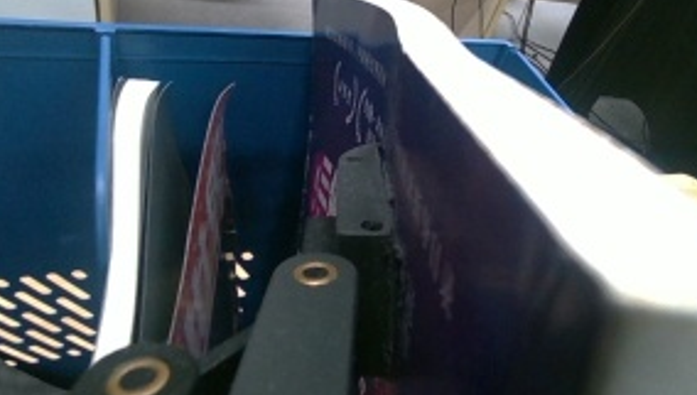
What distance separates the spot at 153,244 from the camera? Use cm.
13.8 cm
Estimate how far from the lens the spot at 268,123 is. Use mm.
222 mm
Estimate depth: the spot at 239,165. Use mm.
235 mm
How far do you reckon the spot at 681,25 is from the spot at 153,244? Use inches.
69.3 in
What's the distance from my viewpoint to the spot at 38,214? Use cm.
22.3 cm
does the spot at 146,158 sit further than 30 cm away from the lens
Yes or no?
no
